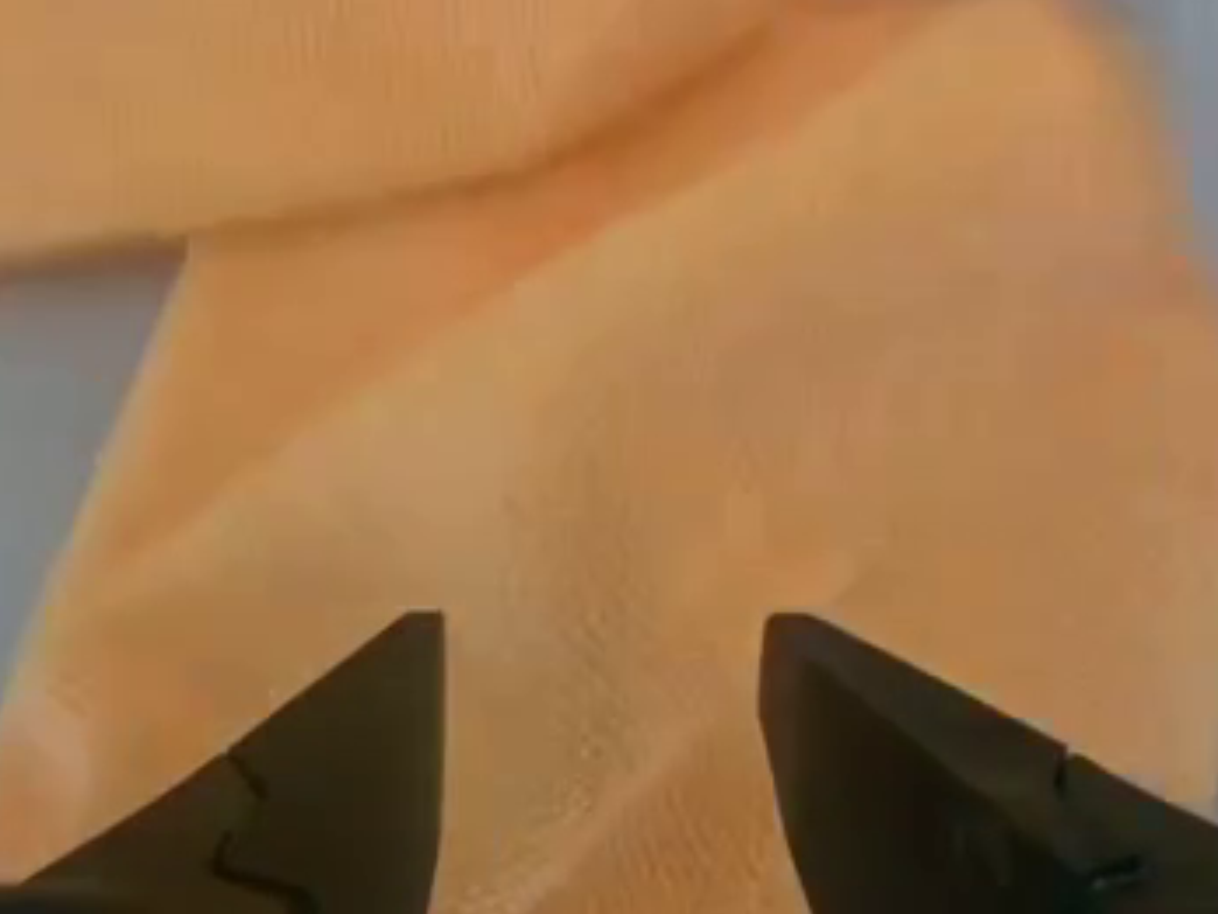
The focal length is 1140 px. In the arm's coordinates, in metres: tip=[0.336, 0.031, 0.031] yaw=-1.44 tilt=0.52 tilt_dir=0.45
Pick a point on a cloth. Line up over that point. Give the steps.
Cloth: pixel (691, 327)
Spot straight below the gripper: (628, 642)
Offset right in the picture ≈ 0.008 m
Offset up in the picture ≈ 0.039 m
Picture right, in the arm's axes = (cos(yaw), sin(yaw)) = (cos(-1.44), sin(-1.44)) = (0.130, -0.991)
Picture up, in the arm's axes = (-sin(yaw), cos(yaw)) = (0.991, 0.130)
Move = offset right * picture right + offset up * picture up = 0.008 * (0.130, -0.991) + 0.039 * (0.991, 0.130) = (0.040, -0.003) m
Target = tip + move = (0.336, 0.031) + (0.040, -0.003) = (0.376, 0.028) m
Length of the move = sqrt(0.040^2 + (-0.003)^2) = 0.040 m
Lined up before the move (within 0.02 m)? 0.040 >= 0.02, so no
